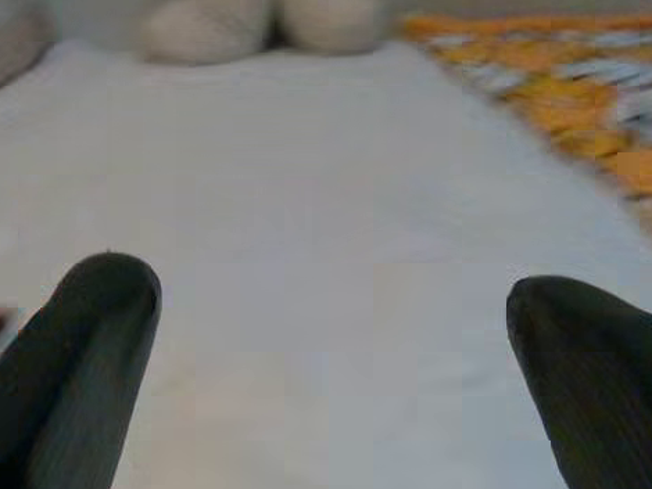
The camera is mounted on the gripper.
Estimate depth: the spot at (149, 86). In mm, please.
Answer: Roughly 875 mm from the viewpoint.
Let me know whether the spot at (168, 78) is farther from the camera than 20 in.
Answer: Yes
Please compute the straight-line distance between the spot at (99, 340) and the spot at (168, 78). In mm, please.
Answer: Just about 925 mm.
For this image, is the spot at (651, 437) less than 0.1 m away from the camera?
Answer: Yes
